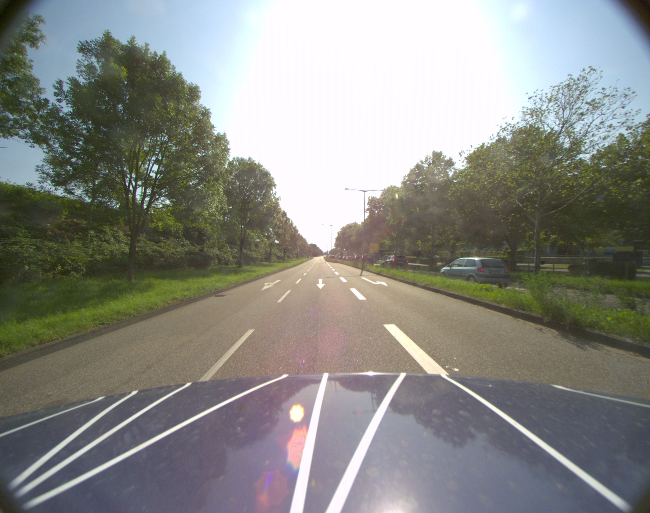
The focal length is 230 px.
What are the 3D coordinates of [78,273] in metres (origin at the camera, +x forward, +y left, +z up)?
(10.94, 11.88, -0.68)

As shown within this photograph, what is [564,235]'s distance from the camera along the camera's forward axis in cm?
2370

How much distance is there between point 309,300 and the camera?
29.3 ft

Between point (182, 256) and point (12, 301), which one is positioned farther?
point (182, 256)

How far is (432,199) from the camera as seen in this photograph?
25.6m

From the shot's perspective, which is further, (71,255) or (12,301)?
(71,255)

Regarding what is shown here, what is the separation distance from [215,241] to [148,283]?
16.8m

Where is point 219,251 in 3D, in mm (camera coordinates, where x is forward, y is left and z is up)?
(28948, 13576, 963)

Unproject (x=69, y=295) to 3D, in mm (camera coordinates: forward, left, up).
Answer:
(7859, 8853, -1246)

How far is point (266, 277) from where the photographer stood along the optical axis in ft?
62.9

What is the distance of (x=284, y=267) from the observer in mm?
29979

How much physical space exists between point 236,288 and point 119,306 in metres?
5.88

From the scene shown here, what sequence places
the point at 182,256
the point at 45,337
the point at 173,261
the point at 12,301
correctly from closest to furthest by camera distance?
1. the point at 45,337
2. the point at 12,301
3. the point at 173,261
4. the point at 182,256

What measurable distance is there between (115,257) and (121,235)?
5.64 metres

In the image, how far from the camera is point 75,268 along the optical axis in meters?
10.9

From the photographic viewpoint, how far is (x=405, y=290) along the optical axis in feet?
34.2

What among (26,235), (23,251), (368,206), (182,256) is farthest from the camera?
(368,206)

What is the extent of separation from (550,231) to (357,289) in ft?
87.3

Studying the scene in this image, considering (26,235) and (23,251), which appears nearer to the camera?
(23,251)

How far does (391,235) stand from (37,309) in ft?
148

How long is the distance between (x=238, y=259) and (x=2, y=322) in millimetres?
24264

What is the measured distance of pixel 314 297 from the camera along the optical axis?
9.47 meters

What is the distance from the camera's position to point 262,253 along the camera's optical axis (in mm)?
45189
